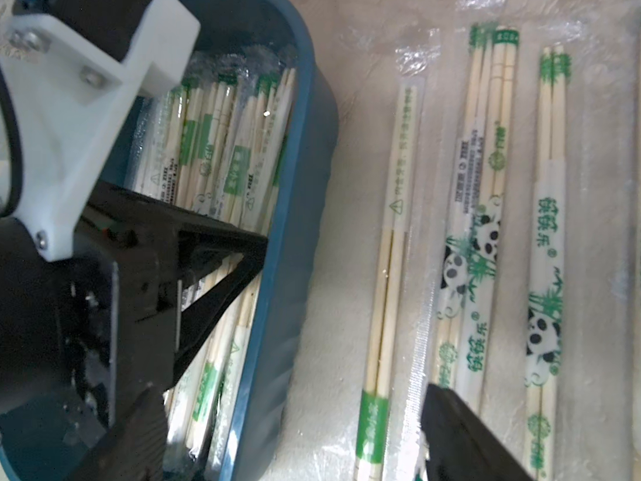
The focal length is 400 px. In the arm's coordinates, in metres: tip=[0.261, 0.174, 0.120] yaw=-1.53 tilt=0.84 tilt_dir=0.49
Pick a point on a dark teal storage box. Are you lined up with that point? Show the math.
Dark teal storage box: at (243, 12)
Where the gripper would land, going straight down: (391, 371)
Error right in the image ≈ -0.052 m
Error up in the image ≈ 0.157 m
Image right, in the arm's axes = (cos(yaw), sin(yaw)) = (cos(-1.53), sin(-1.53)) = (0.041, -0.999)
Image up, in the arm's axes = (-sin(yaw), cos(yaw)) = (0.999, 0.041)
Move = error right · image right + error up · image up = -0.052 · (0.041, -0.999) + 0.157 · (0.999, 0.041) = (0.155, 0.058) m
Goal = tip + move = (0.261, 0.174) + (0.155, 0.058) = (0.416, 0.232) m
Distance to move = √(0.155² + 0.058²) = 0.165 m
Lined up (within 0.02 m)? 0.165 ≥ 0.02, so no
